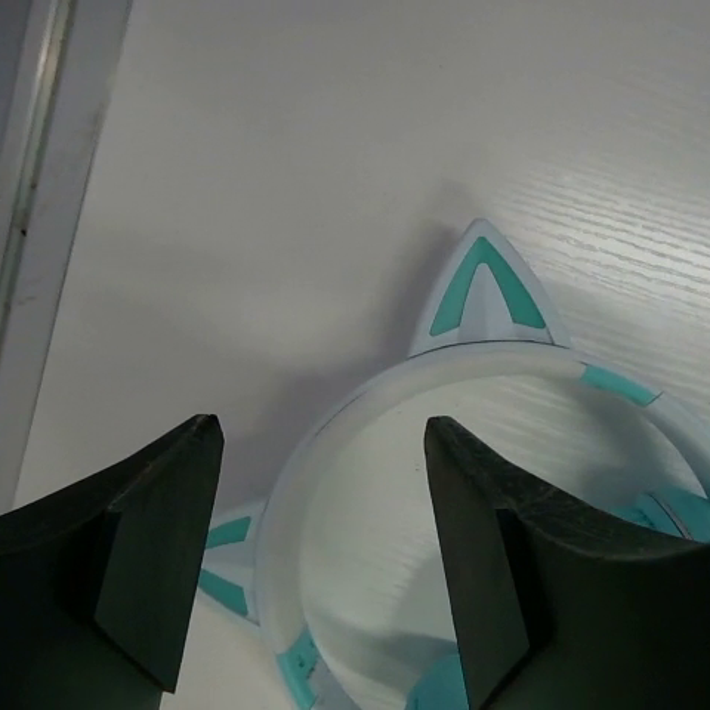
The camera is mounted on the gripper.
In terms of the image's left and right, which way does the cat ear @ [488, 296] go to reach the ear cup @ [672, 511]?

Right

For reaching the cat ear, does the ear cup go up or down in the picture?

Up

